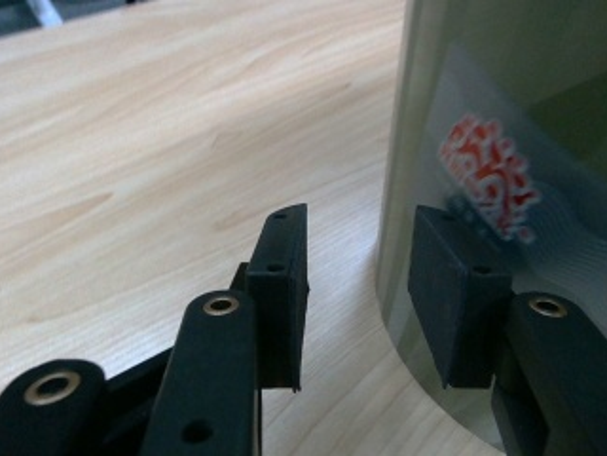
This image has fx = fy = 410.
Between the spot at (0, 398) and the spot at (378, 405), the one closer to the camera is the spot at (0, 398).
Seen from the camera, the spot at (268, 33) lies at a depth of 334 mm.
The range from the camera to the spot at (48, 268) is 199 mm.
